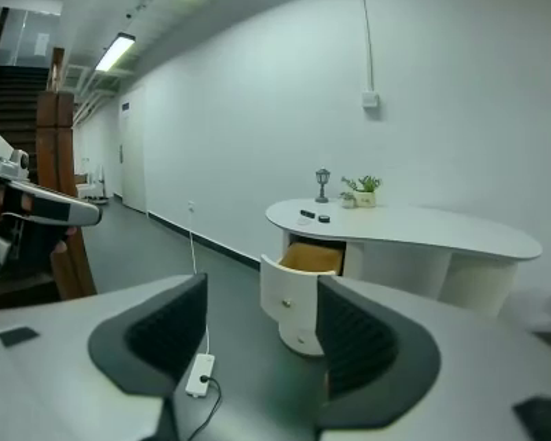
- Estimate depth: the point at (309, 227). I need it in cm. Answer in JSON.
- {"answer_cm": 81.5}
- How far off is the makeup seen at (313, 216) from whoever took this picture? I need it in cm. Answer in JSON.
- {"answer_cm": 91.9}
- Measure the straight-line distance from the makeup seen at (313, 216) to the point at (256, 357). I need it in cm. Answer in JSON.
- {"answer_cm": 83.8}
